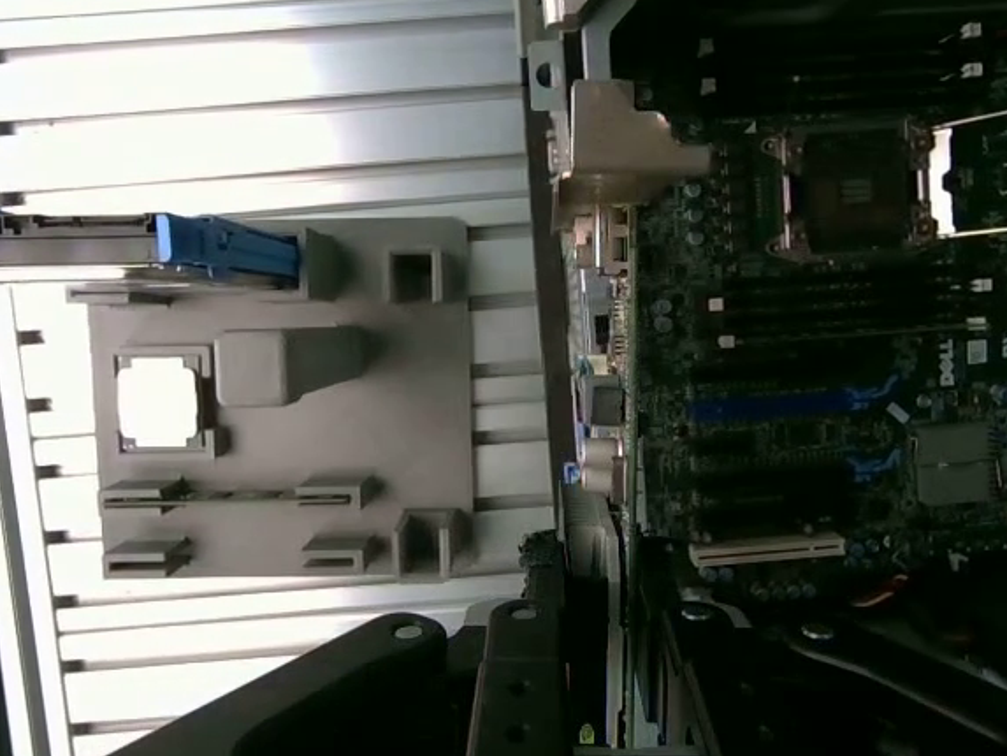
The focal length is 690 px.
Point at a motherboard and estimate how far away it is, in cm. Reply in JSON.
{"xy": [869, 343], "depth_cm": 38.9}
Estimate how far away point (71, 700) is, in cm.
42.0
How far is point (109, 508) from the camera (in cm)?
37.8
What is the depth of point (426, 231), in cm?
39.5
